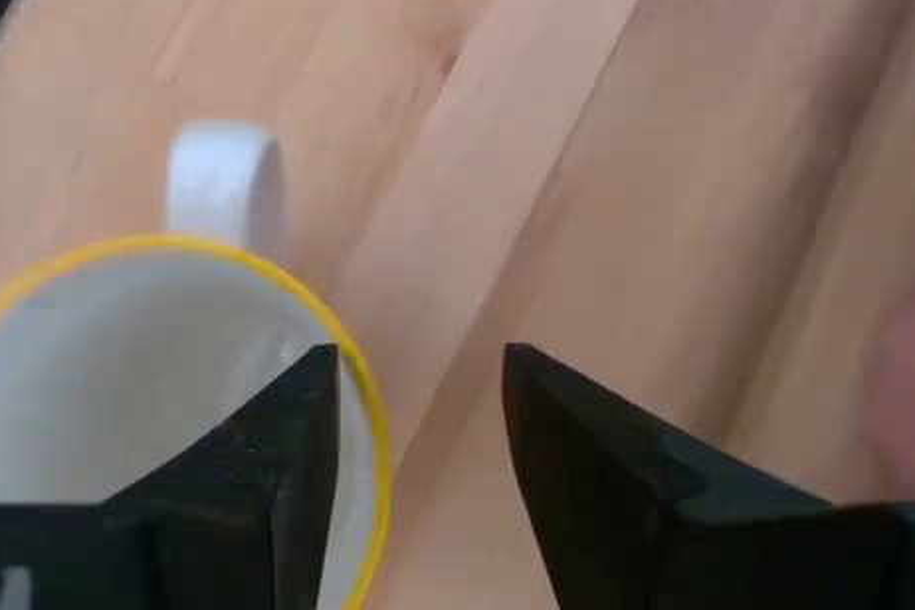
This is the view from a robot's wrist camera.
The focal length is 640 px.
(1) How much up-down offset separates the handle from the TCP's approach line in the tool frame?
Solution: up by 1.1 in
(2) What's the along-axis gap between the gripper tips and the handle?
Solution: 0.9 in
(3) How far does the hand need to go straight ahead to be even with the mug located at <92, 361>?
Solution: 0.5 in
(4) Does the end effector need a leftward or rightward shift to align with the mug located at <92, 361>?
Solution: left
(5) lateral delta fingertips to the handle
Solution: left by 1.5 in
